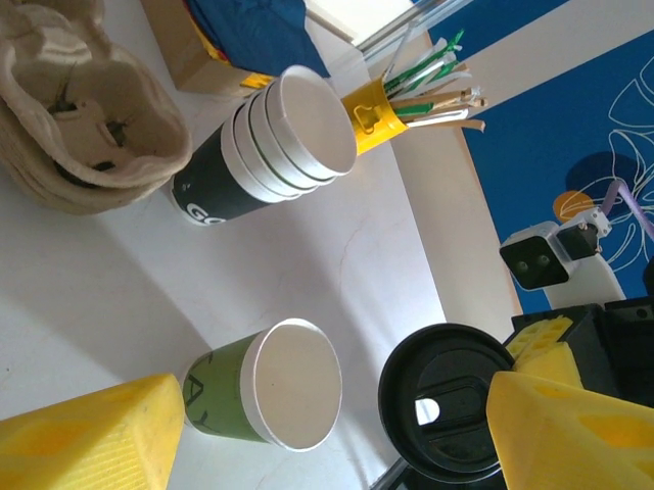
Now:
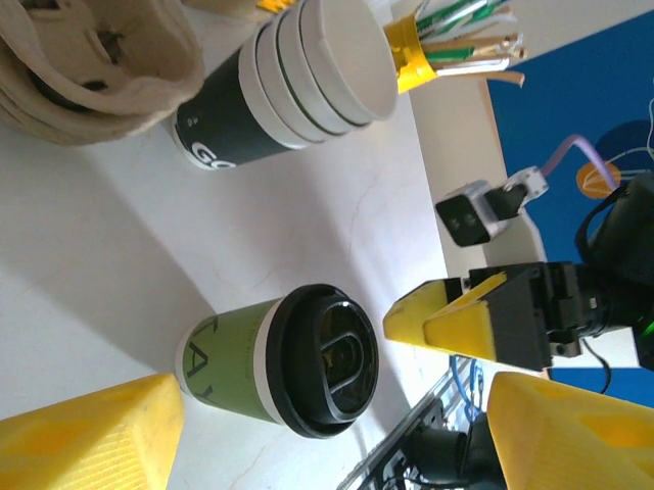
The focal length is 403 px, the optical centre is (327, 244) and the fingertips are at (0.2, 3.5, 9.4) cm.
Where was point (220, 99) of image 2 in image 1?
[207, 167]
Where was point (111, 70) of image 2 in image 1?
[118, 152]
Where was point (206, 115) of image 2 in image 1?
[197, 181]
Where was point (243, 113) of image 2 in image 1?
[227, 178]
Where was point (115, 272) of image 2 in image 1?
[124, 318]
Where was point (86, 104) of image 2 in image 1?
[96, 183]
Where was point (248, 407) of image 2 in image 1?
[238, 428]
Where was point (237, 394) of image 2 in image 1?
[228, 416]
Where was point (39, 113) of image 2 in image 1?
[60, 192]
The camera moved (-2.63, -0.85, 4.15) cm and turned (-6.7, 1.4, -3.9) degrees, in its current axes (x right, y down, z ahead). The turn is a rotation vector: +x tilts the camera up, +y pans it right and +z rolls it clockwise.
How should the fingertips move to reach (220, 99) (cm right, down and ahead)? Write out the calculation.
In image 1: (207, 167)
Lens distortion: small
With the camera's turn undone = (207, 167) rotated by (6.7, -1.4, 3.9) degrees = (200, 107)
Disparity in x = 200 - 220 = -20 px
Pixels from centre = 200 - 327 = -127 px
Depth = (focal length * move right - pixels from centre * move ahead) / disparity = (403 * (-2.63) - (-127) * 4.15) / (-20) = (-1059.89 - (-527.05)) / (-20) = -532.84 / (-20) = 26.6 cm
Right of the camera = (x - centre x) * depth / focal length = (220 - 327) * 26.6 / 403 = -7.1 cm
Down from the camera = (y - centre y) * depth / focal length = (99 - 244) * 26.6 / 403 = -9.6 cm
From the fingertips = (right, down, depth) - fingertips = (-7.1, -9.6, 26.6) - (0.2, 3.5, 9.4) = (-7.3, -13.1, 17.2) cm
Would closing now pinch that exact spot? no
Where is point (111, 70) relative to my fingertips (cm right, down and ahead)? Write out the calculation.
In image 1: (118, 152)
Lens distortion: small
With the camera's turn undone = (118, 152) rotated by (6.7, -1.4, 3.9) degrees = (106, 84)
Disparity in y = 84 - 70 = 14 px
Pixels from centre = 84 - 244 = -160 px
Depth = (focal length * move down - pixels from centre * move ahead) / disparity = (403 * (-0.85) - (-160) * 4.15) / 14 = (-342.55 - (-664)) / 14 = 321.45 / 14 = 23.0 cm
Right of the camera: about -12.5 cm
Down from the camera: about -10.0 cm
From the fingertips = (right, down, depth) - fingertips = (-12.5, -10.0, 23.0) - (0.2, 3.5, 9.4) = (-12.7, -13.5, 13.6) cm
Would closing now pinch that exact spot? no
